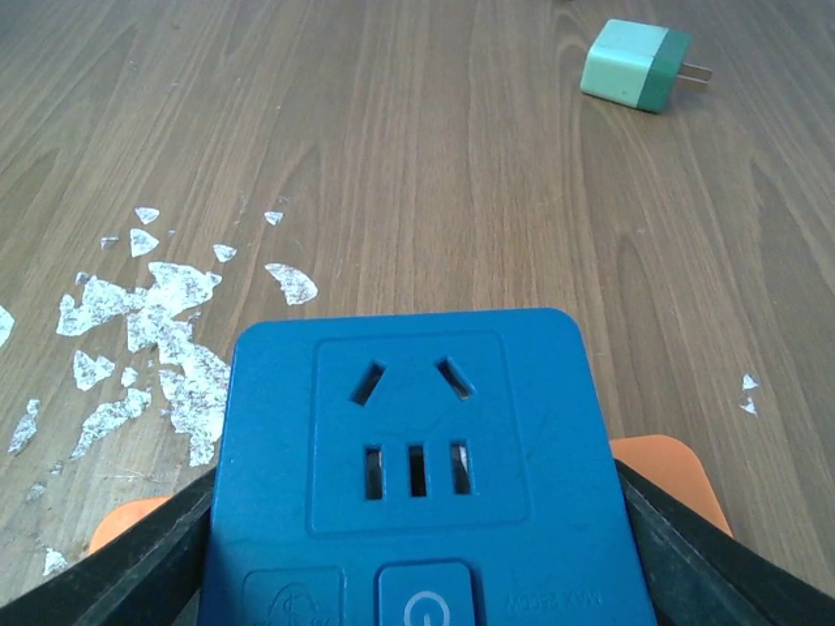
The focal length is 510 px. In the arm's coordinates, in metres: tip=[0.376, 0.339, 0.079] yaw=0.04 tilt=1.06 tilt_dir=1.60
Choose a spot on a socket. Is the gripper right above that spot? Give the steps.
Socket: pixel (418, 483)
Spot straight below the gripper: (422, 490)
Error right in the image ≈ -0.001 m
Error up in the image ≈ -0.005 m
Image right, in the arm's axes = (cos(yaw), sin(yaw)) = (cos(0.04), sin(0.04)) = (0.999, 0.040)
Image up, in the arm's axes = (-sin(yaw), cos(yaw)) = (-0.040, 0.999)
Move = error right · image right + error up · image up = -0.001 · (0.999, 0.040) + (-0.005) · (-0.040, 0.999) = (-0.001, -0.005) m
Goal = tip + move = (0.376, 0.339) + (-0.001, -0.005) = (0.375, 0.334) m
Length of the move = √((-0.001)² + (-0.005)²) = 0.005 m
Lined up (within 0.02 m)? 0.005 < 0.02, so yes
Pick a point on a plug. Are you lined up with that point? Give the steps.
Plug: pixel (636, 65)
Spot straight below the gripper: (422, 490)
Error right in the image ≈ 0.109 m
Error up in the image ≈ 0.217 m
Image right, in the arm's axes = (cos(yaw), sin(yaw)) = (cos(0.04), sin(0.04)) = (0.999, 0.040)
Image up, in the arm's axes = (-sin(yaw), cos(yaw)) = (-0.040, 0.999)
Move = error right · image right + error up · image up = 0.109 · (0.999, 0.040) + 0.217 · (-0.040, 0.999) = (0.100, 0.221) m
Goal = tip + move = (0.376, 0.339) + (0.100, 0.221) = (0.476, 0.560) m
Length of the move = √(0.100² + 0.221²) = 0.243 m
Lined up (within 0.02 m)? 0.243 ≥ 0.02, so no
